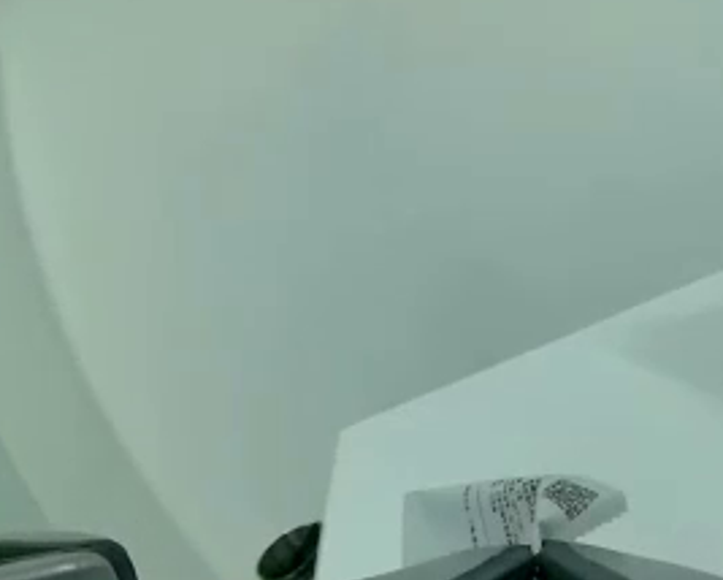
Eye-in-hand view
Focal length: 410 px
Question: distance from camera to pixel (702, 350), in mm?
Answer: 337mm

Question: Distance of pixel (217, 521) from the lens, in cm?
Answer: 131.4cm

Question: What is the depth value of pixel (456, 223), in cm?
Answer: 120.7cm

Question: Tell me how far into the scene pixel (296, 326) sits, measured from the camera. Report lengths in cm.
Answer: 125.3cm

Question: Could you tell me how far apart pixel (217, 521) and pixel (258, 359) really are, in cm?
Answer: 58.1cm

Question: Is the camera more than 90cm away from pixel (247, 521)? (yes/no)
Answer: Yes

